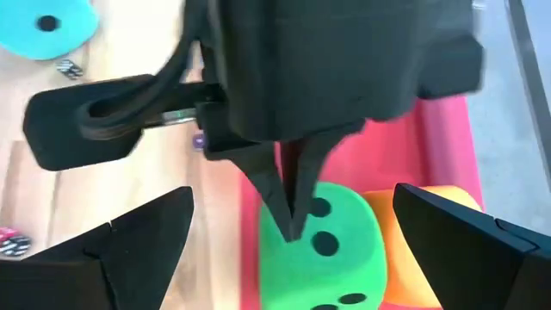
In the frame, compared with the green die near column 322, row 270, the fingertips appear higher.
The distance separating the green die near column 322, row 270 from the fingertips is 8.1 cm.
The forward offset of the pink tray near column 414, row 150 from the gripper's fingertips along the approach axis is 17.4 cm.
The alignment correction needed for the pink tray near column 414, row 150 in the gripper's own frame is 13.2 cm right and 4.1 cm down.
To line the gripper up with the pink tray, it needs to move 13.2 cm right.
